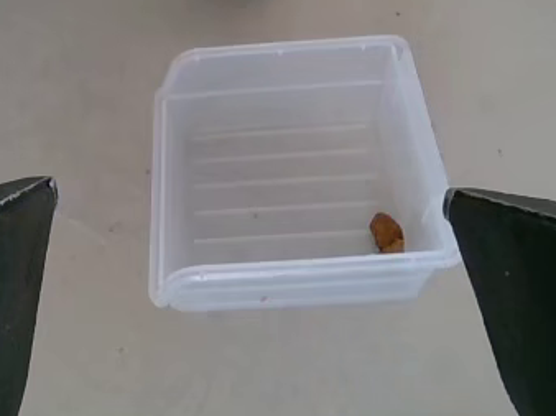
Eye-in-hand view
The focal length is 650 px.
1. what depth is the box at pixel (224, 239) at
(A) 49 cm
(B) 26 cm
(B) 26 cm
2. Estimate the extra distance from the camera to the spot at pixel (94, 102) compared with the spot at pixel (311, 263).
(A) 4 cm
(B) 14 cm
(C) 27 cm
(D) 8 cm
(D) 8 cm
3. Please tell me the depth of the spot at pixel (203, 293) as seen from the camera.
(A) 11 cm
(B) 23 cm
(B) 23 cm
